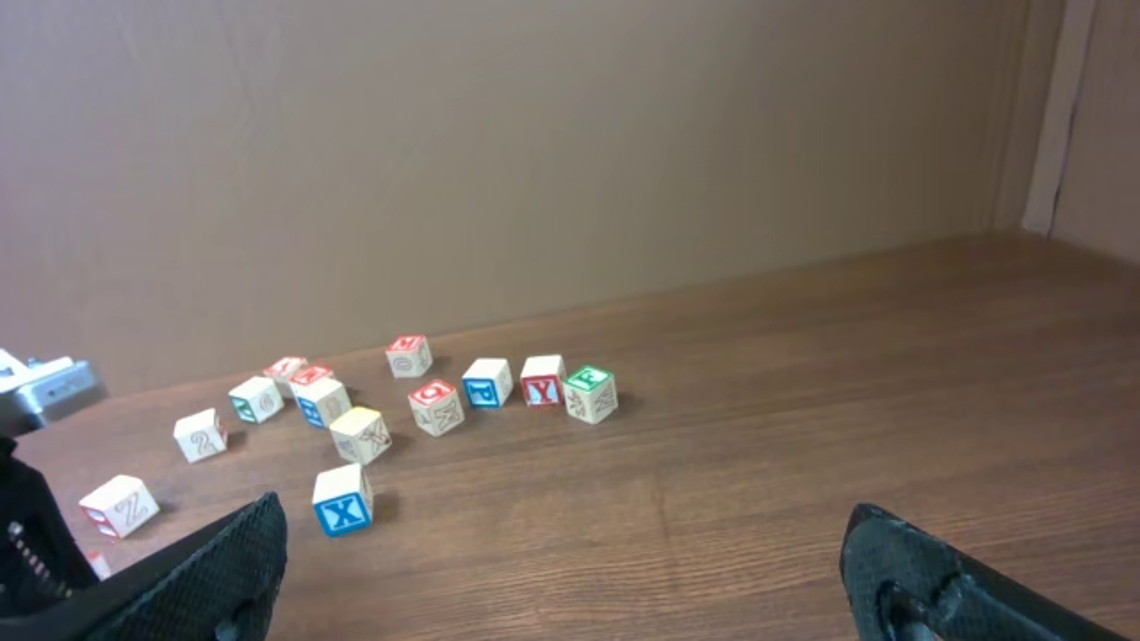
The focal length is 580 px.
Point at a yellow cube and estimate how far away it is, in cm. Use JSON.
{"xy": [358, 433], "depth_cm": 43.0}
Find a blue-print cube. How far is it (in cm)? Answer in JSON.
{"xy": [342, 503], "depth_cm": 36.5}
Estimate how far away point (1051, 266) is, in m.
0.536
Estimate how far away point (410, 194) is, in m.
0.572
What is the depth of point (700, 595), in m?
0.291
